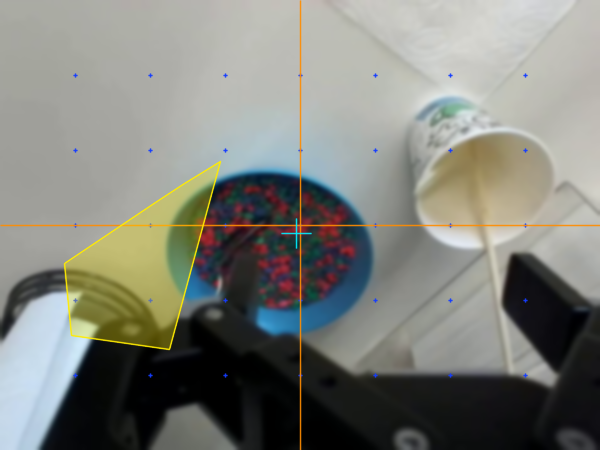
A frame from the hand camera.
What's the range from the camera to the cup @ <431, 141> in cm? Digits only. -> 31.4
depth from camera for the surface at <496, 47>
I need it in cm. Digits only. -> 35.7
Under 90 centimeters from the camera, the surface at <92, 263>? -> yes
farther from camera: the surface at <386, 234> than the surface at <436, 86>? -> yes
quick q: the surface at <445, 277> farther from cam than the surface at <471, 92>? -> yes
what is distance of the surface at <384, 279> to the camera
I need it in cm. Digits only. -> 48.5
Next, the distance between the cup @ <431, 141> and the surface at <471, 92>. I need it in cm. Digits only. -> 9.5
